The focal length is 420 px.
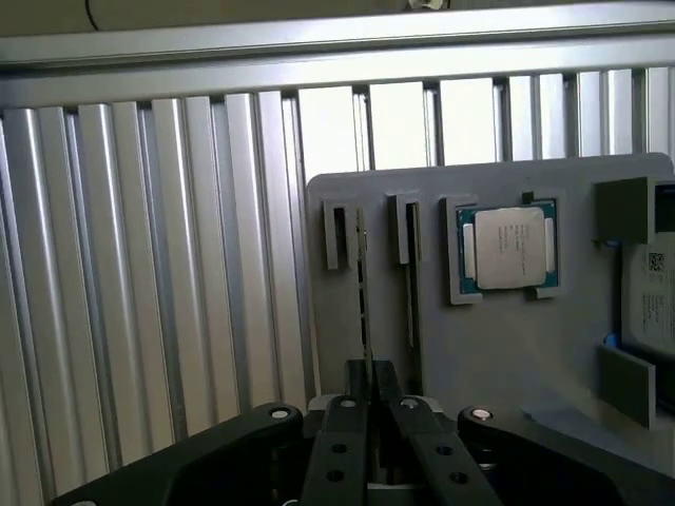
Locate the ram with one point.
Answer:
[366,285]

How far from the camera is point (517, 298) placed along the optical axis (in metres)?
0.230

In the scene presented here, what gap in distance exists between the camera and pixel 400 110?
228 millimetres

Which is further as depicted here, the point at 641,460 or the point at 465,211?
the point at 641,460

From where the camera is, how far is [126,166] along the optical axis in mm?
227

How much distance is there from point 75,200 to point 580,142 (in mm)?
283

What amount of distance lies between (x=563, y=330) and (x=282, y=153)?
186mm

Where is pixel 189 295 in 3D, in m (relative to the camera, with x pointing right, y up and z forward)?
(-0.082, -0.021, 0.232)

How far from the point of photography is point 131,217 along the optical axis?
22.9 cm

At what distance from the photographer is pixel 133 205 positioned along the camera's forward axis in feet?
0.749

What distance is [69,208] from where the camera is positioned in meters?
0.227

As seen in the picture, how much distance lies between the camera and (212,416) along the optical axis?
0.237 meters

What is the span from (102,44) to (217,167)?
0.088m

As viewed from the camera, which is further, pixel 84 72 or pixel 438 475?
pixel 84 72

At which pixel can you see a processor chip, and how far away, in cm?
[509, 246], 21.3 cm

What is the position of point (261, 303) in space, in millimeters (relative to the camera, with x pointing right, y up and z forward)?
(-42, -25, 233)

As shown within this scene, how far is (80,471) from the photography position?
0.774 ft

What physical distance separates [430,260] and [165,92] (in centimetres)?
17.2

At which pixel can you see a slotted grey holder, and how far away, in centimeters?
[475, 349], 23.2 centimeters

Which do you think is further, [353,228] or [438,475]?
[353,228]
